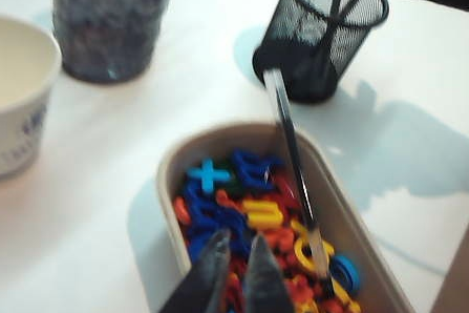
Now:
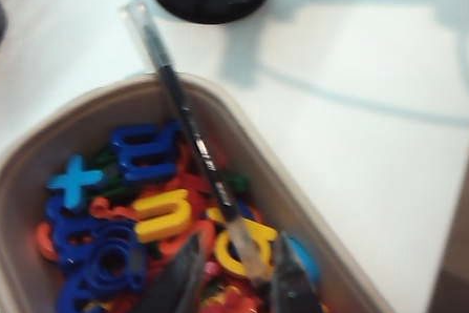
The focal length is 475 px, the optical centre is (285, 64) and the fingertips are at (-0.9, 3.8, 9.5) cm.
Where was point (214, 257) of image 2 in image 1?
[293, 252]
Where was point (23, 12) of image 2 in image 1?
[164, 55]
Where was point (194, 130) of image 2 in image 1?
[299, 163]
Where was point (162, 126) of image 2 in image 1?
[263, 157]
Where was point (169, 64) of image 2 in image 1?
[289, 117]
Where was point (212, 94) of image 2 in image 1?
[312, 145]
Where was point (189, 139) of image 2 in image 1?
[294, 168]
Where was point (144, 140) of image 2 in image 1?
[253, 162]
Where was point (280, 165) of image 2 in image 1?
[352, 205]
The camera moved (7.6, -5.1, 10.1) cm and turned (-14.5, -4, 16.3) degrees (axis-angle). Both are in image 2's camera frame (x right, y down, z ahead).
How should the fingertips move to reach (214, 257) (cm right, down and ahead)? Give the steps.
In image 1: (293, 252)
Lens distortion: small
Corrected for the turn = (293, 252) rotated by (14.5, 4, -16.3) degrees = (358, 112)
Disparity in y = 112 - 257 = -145 px
Pixels from centre = 112 - 64 = 48 px
Depth = (focal length * move down - pixels from centre * move ahead) / disparity = (475 * (-5.1) - 48 * 10.1) / (-145) = (-2422.5 - 484.8) / (-145) = -2907.3 / (-145) = 20.1 cm
Right of the camera = (x - centre x) * depth / focal length = (214 - 285) * 20.1 / 475 = -3.0 cm
Down from the camera = (y - centre y) * depth / focal length = (257 - 64) * 20.1 / 475 = 8.2 cm
Offset = (right, down, depth) - fingertips = (-3.0, 8.2, 20.1) - (-0.9, 3.8, 9.5) = (-2.1, 4.4, 10.6) cm
Between the fingers? no
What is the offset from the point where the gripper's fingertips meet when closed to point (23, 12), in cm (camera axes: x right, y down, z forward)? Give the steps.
In image 1: (164, 55)
Lens distortion: small
Corrected for the turn = (164, 55) rotated by (14.5, 4, -16.3) degrees = (181, -35)
Disparity in x = 181 - 23 = 158 px
Pixels from centre = 181 - 285 = -104 px
Depth = (focal length * move right - pixels from centre * move ahead) / disparity = (475 * 7.6 - (-104) * 10.1) / 158 = (3610 - (-1050.4)) / 158 = 4660.4 / 158 = 29.5 cm
Right of the camera ≈ -16.1 cm
Down from the camera ≈ -3.2 cm
Offset = (right, down, depth) - fingertips = (-16.1, -3.2, 29.5) - (-0.9, 3.8, 9.5) = (-15.2, -7.0, 20.0) cm
Between the fingers? no
